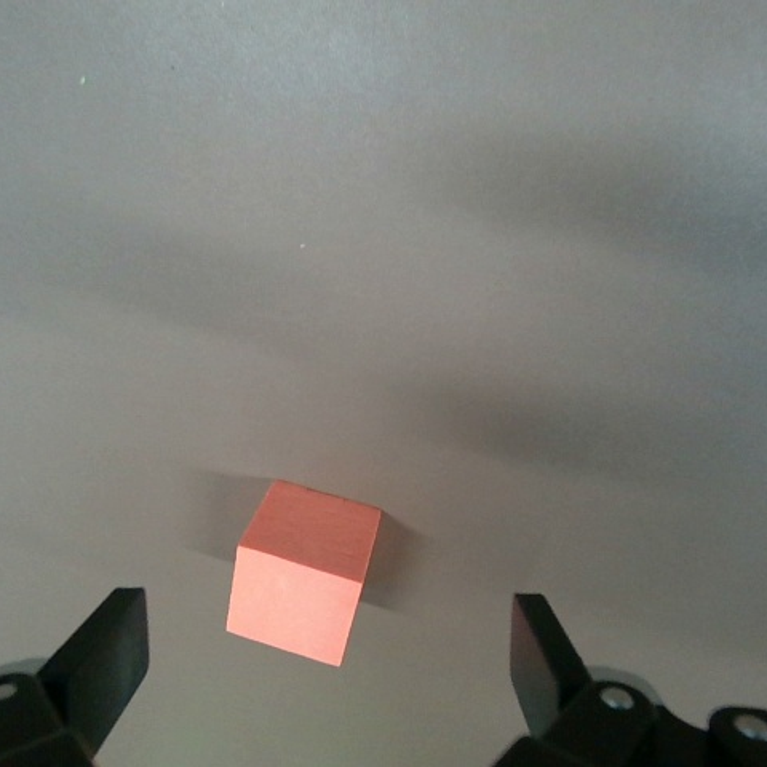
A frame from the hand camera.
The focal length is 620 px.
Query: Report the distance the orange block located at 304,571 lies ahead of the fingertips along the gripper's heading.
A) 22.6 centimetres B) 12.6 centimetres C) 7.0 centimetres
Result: B) 12.6 centimetres
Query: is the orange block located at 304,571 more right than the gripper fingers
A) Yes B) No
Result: B) No
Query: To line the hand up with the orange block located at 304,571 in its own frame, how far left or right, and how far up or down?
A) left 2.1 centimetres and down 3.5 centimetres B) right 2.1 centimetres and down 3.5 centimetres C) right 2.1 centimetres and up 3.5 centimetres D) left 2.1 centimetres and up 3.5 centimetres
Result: A) left 2.1 centimetres and down 3.5 centimetres
